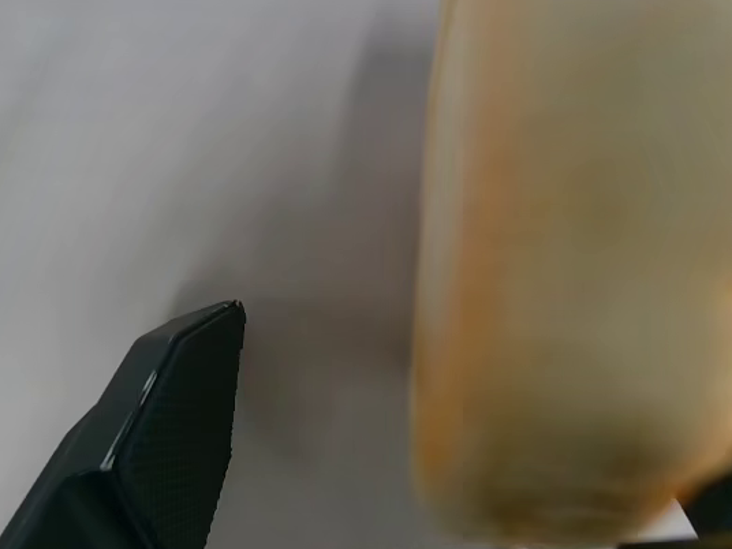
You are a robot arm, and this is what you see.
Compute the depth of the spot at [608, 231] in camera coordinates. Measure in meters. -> ~0.063 m.
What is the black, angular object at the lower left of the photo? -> A gripper finger
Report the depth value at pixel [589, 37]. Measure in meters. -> ~0.062 m.
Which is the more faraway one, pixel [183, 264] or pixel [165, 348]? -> Pixel [183, 264].
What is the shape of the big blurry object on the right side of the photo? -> It is elongated with a rounded lower end.
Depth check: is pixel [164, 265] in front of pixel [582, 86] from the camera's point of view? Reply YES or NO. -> NO.
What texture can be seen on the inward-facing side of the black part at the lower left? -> It has a fine, grid-like texture.
